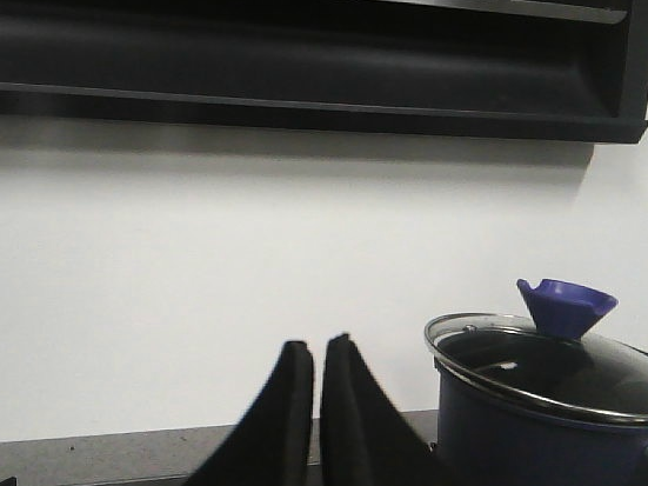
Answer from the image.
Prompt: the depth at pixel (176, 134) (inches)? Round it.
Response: 22 in.

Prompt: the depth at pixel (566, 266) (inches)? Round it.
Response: 27 in.

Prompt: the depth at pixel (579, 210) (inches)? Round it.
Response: 26 in.

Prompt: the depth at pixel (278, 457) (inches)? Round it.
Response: 3 in.

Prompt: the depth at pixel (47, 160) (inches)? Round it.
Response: 21 in.

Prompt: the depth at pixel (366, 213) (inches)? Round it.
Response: 24 in.

